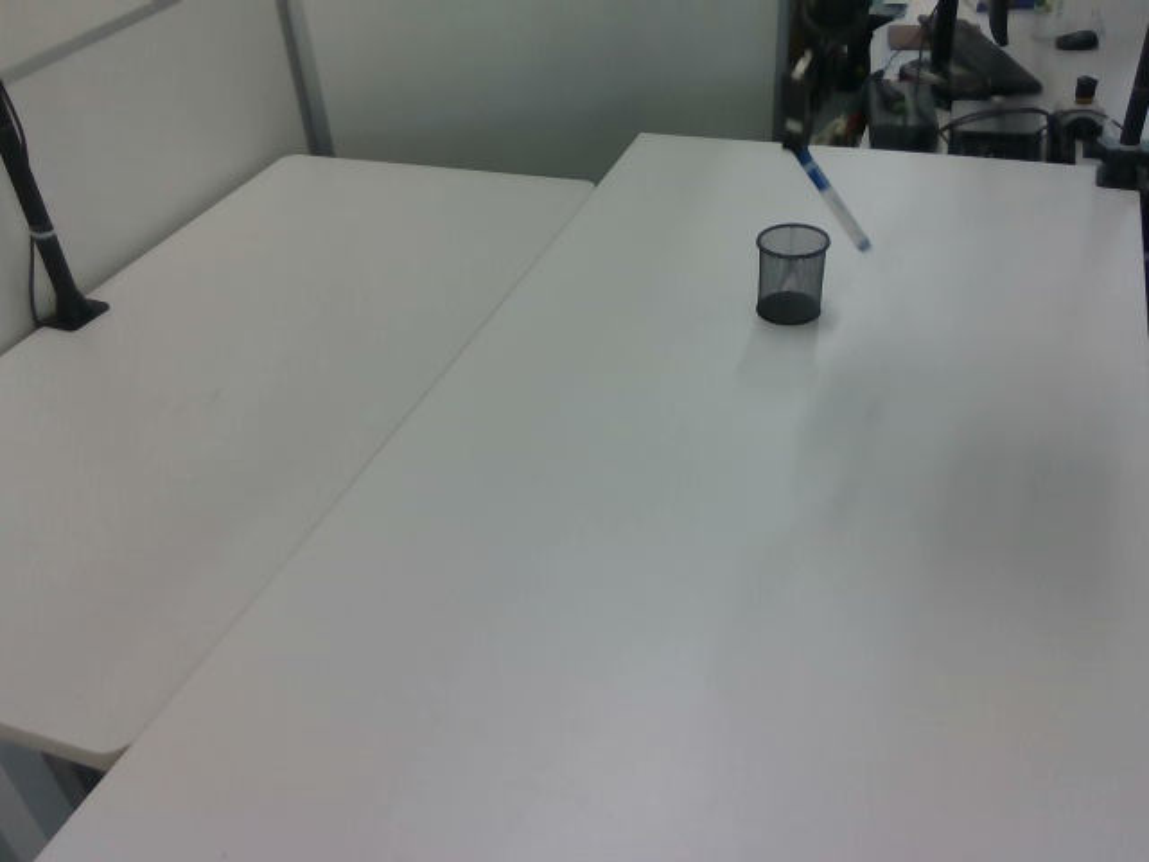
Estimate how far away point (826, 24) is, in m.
1.08
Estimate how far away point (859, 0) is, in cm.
106.3
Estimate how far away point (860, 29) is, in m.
1.09
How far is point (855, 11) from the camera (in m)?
1.07
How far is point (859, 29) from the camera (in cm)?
108.6
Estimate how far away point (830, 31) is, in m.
1.08
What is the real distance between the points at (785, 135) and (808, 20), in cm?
12.6
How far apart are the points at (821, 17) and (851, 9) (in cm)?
2.9
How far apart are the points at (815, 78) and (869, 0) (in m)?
0.09
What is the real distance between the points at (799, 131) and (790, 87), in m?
0.07
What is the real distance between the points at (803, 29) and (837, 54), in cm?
5.9
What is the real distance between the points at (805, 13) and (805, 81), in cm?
6.6
